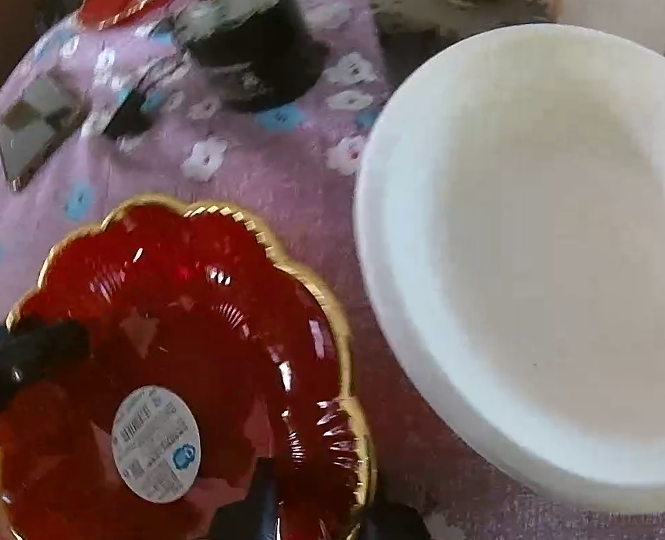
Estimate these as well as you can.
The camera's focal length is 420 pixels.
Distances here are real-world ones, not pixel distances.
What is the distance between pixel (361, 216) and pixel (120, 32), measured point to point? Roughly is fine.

The 3D distance between pixel (361, 216) and pixel (120, 32) comes to 0.33 m.

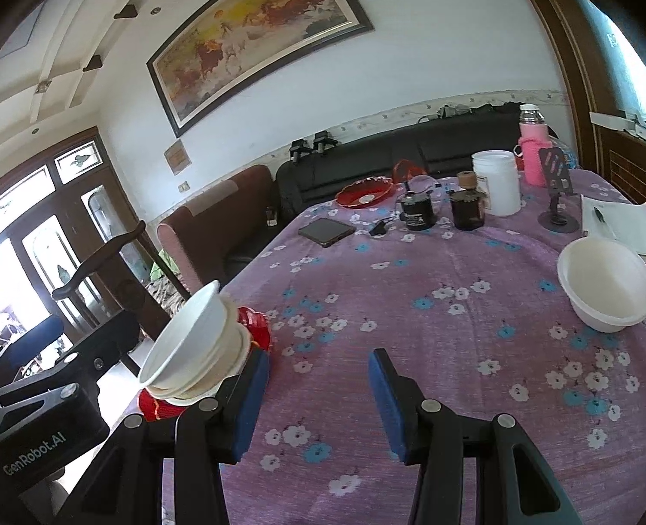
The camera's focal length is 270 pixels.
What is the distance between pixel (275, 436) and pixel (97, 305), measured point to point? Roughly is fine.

The 3D distance between pixel (275, 436) and pixel (97, 305) comes to 3.25 m.

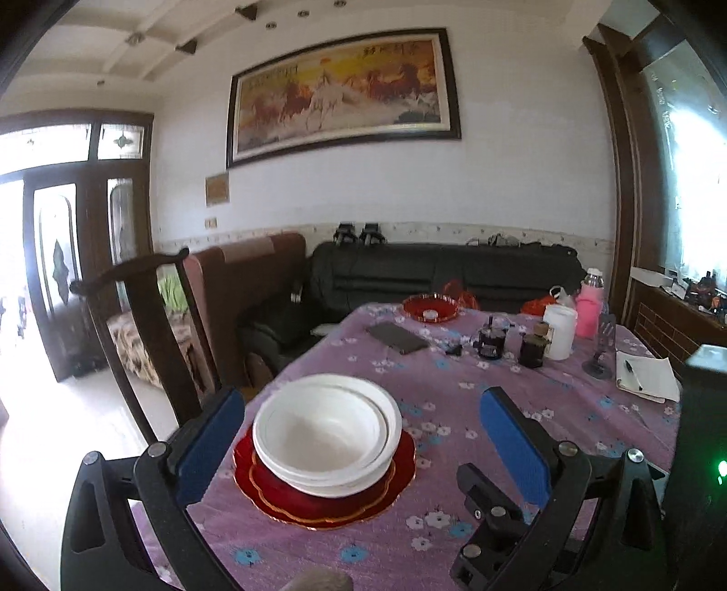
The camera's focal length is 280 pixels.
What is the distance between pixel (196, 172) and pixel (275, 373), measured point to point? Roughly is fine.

The 3D distance between pixel (196, 172) and pixel (275, 373) comes to 2.18 m.

